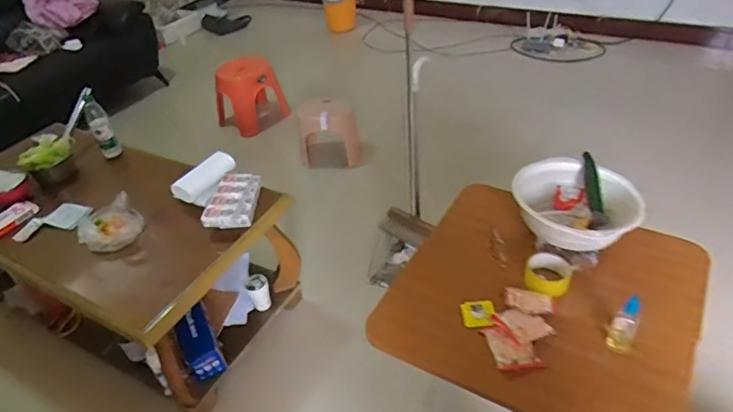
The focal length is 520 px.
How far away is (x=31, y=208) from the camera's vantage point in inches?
58.94

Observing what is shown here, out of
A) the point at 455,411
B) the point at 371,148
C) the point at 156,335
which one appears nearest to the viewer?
the point at 156,335

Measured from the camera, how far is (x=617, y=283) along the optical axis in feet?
3.62

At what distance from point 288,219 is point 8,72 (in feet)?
5.59

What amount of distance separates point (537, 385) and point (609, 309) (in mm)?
247

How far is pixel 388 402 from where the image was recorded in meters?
1.66

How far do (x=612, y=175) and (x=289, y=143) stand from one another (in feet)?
4.75

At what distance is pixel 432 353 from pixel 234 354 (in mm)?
809

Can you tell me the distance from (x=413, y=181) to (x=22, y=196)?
1213 millimetres

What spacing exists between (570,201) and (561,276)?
0.716 feet

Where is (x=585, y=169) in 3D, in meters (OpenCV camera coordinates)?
(0.513, -0.086, 1.213)

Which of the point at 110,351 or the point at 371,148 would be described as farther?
the point at 371,148

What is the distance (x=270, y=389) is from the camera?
1.60 meters

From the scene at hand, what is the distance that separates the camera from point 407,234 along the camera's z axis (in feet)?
5.96

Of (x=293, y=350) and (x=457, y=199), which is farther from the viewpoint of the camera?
(x=293, y=350)

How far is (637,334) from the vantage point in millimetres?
1017

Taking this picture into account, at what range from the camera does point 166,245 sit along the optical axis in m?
1.40

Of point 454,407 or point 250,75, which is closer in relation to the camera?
point 454,407

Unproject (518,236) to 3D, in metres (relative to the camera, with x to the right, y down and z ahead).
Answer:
(0.354, 0.072, 1.209)

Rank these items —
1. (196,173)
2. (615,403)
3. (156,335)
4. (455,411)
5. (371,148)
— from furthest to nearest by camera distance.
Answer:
1. (371,148)
2. (455,411)
3. (196,173)
4. (156,335)
5. (615,403)

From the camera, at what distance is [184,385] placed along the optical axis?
136.9 centimetres

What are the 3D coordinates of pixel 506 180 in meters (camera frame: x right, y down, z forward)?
(0.571, -0.104, 2.108)

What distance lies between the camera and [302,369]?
5.395 feet
